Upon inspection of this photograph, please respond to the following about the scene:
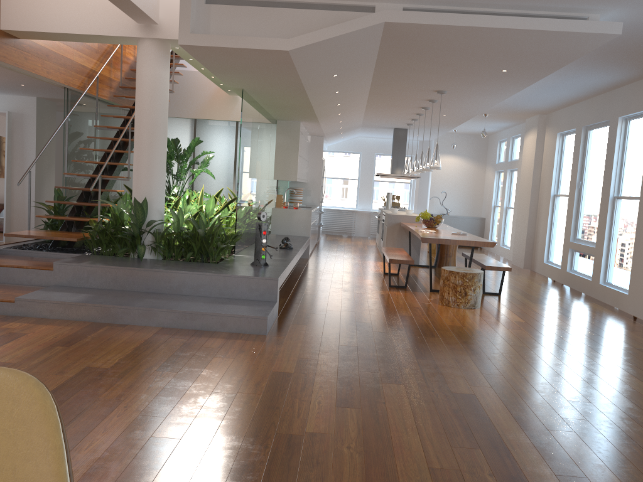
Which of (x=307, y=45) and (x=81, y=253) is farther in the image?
(x=81, y=253)

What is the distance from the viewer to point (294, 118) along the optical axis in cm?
881

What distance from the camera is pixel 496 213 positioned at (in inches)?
499

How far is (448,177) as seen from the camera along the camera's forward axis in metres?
13.6

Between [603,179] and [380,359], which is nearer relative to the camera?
[380,359]

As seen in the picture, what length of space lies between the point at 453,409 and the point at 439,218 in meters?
5.51

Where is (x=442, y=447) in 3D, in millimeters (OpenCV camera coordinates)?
(588, 1006, 2709)

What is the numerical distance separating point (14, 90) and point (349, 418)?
7.83 metres

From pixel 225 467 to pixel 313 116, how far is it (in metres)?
6.67

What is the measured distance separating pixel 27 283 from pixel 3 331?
1.12 metres

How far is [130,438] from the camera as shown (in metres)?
2.60

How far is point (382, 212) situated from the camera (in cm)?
1090

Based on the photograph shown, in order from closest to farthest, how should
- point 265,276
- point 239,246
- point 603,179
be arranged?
point 265,276
point 239,246
point 603,179

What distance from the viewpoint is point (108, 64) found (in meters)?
8.08

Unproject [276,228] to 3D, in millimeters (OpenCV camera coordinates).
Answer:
(-756, -206, 9381)

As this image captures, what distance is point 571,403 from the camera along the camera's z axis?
3424 mm

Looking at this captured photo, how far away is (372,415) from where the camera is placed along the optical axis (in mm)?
3037

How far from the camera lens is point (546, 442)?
2848 mm

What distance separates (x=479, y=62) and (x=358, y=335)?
291cm

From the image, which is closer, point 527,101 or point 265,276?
point 265,276

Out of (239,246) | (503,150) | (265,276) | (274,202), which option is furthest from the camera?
(503,150)

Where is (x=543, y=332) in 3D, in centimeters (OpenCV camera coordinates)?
(208, 86, 523)

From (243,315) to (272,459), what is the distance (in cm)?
209
